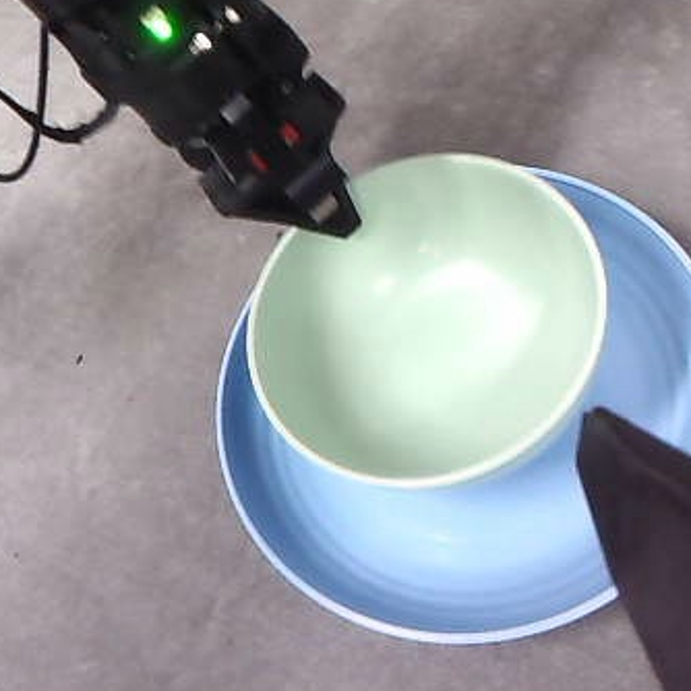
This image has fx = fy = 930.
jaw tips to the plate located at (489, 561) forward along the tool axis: 166mm
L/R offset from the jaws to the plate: 91mm right
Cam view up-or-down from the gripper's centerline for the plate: down
